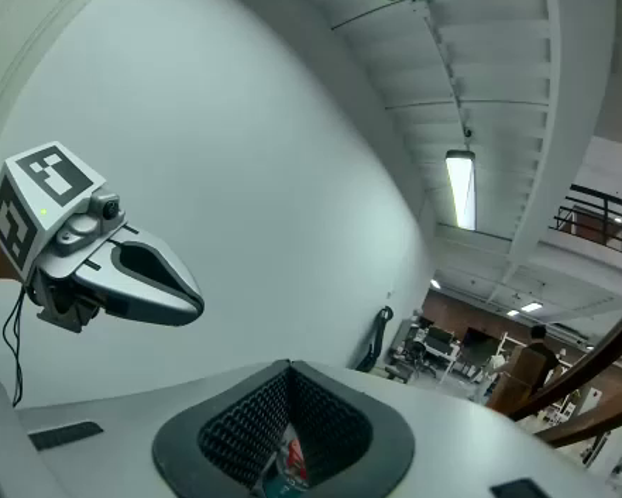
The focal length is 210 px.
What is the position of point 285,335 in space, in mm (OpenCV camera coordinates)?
(-160, 561, 1319)

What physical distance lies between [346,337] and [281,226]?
4.441ft

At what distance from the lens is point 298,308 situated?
52.38 inches

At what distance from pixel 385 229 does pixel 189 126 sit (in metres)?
1.665

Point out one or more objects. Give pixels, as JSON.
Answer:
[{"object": "vacuum cleaner", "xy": [289, 467]}]

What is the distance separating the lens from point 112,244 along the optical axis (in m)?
0.145

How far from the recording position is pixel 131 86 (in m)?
0.472

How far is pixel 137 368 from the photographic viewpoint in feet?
2.278

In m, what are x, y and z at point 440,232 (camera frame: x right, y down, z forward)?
(1.974, -0.263, 3.016)

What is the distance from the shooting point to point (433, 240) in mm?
3100

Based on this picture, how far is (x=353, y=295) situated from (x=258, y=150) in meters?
1.352

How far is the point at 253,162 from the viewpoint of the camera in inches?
34.69

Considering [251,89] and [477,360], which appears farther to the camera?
[477,360]

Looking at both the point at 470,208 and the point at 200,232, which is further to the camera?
the point at 470,208

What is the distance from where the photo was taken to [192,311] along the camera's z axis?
155 mm

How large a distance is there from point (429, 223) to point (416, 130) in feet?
4.959

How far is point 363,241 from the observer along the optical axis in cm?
165.4
